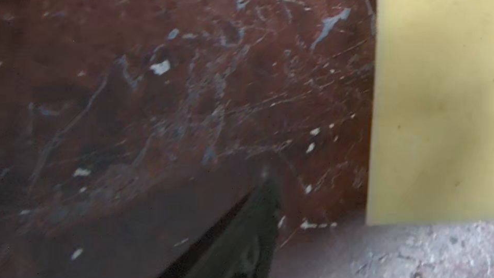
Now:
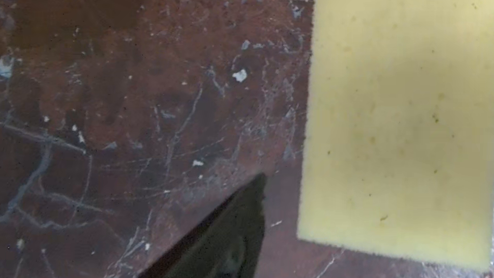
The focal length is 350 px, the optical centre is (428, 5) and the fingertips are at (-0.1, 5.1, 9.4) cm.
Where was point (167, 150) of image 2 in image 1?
[37, 157]
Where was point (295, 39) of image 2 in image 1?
[235, 32]
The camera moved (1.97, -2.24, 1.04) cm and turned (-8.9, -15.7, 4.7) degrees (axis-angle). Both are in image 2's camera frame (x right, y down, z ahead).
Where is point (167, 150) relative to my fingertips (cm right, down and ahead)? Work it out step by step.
Same point in image 1: (37, 157)
Lens distortion: small
Corrected for the turn = (37, 157) rotated by (8.9, 15.7, -4.7) degrees = (225, 93)
Disparity in x = 225 - 167 = 58 px
Pixels from centre = 225 - 428 = -203 px
Depth = (focal length · move right - pixels from centre · move ahead) / disparity = (350 · 1.97 - (-203) · 1.04) / 58 = (689.5 - (-211.12)) / 58 = 900.62 / 58 = 15.5 cm
Right of the camera ≈ -11.6 cm
Down from the camera ≈ 6.0 cm
From the fingertips = (right, down, depth) - fingertips = (-11.6, 6.0, 15.5) - (-0.1, 5.1, 9.4) = (-11.5, 0.9, 6.1) cm
If I closed now, would that point be between the fingertips? no
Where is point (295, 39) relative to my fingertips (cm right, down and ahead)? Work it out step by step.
Same point in image 1: (235, 32)
Lens distortion: small
Corrected for the turn = (235, 32) rotated by (8.9, 15.7, -4.7) degrees = (347, -12)
Disparity in x = 347 - 295 = 52 px
Pixels from centre = 347 - 428 = -81 px
Depth = (focal length · move right - pixels from centre · move ahead) / disparity = (350 · 1.97 - (-81) · 1.04) / 52 = (689.5 - (-84.24)) / 52 = 773.74 / 52 = 14.9 cm
Right of the camera = (x - centre x) · depth / focal length = (295 - 428) · 14.9 / 350 = -5.7 cm
Down from the camera = (y - centre y) · depth / focal length = (39 - 5) · 14.9 / 350 = 1.4 cm
From the fingertips = (right, down, depth) - fingertips = (-5.7, 1.4, 14.9) - (-0.1, 5.1, 9.4) = (-5.6, -3.7, 5.5) cm
If I closed now, would that point be between the fingertips? no
